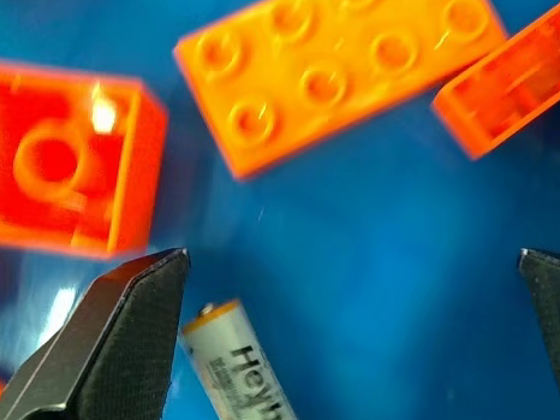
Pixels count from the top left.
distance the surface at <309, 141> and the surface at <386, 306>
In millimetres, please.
The vector from the surface at <309, 141> to the surface at <386, 306> has a length of 40 mm.
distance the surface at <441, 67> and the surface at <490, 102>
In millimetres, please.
The vector from the surface at <441, 67> to the surface at <490, 102> has a length of 12 mm.
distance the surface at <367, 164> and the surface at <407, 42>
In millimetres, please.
The vector from the surface at <367, 164> to the surface at <407, 42> has a length of 26 mm.
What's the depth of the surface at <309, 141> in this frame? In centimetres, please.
The surface at <309, 141> lies at roughly 10 cm from the camera.
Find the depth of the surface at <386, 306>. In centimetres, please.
From where the picture was taken, the surface at <386, 306> is about 10 cm away.
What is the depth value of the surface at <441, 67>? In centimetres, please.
Along the camera's viewing axis, the surface at <441, 67> is 10 cm out.
